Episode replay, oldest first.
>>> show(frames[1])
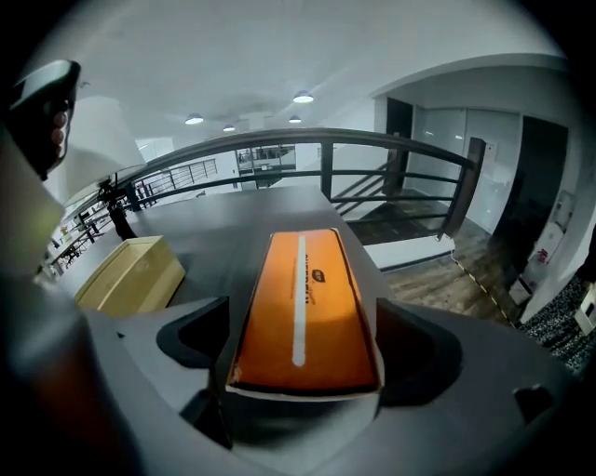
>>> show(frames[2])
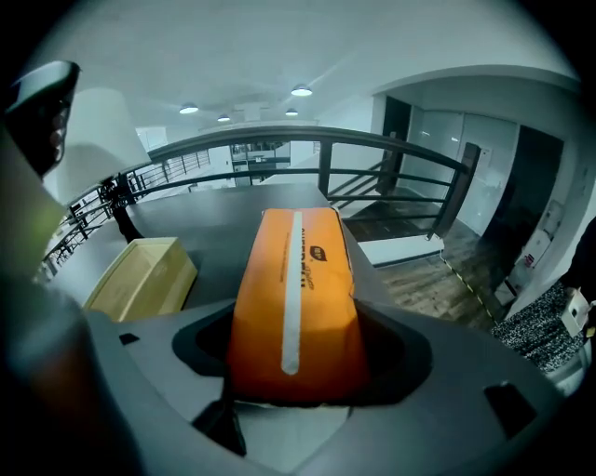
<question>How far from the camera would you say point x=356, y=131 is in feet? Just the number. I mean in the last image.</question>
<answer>2.2</answer>
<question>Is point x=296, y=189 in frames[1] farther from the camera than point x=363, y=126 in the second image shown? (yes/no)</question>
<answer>no</answer>
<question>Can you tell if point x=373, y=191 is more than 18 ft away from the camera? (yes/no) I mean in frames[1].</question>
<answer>no</answer>
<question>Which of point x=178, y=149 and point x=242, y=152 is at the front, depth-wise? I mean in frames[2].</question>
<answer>point x=178, y=149</answer>
